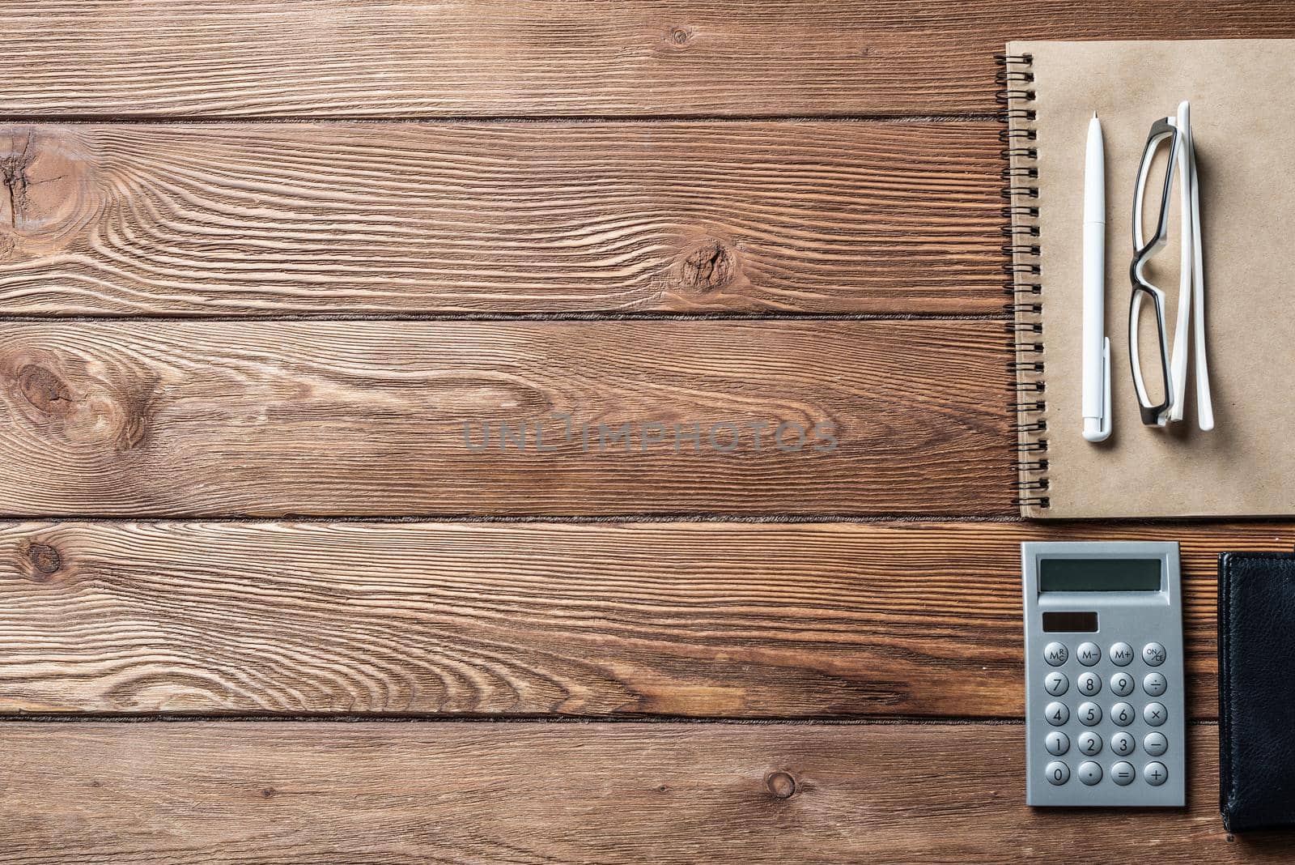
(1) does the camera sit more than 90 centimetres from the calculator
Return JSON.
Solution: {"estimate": false}
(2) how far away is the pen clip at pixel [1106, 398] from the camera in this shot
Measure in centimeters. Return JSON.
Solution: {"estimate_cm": 44.4}
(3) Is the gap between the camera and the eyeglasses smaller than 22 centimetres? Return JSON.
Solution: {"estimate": false}
